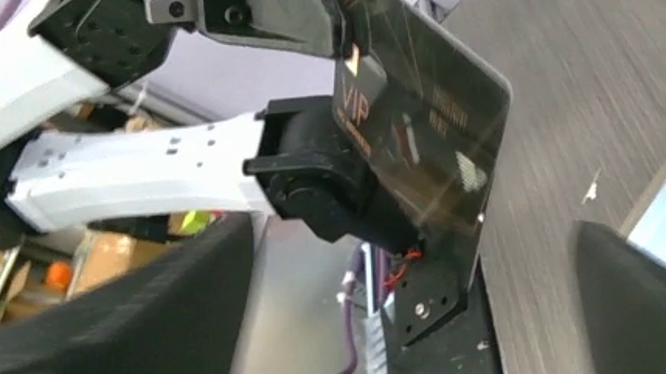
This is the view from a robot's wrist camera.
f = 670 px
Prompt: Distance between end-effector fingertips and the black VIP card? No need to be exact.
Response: about 54 millimetres

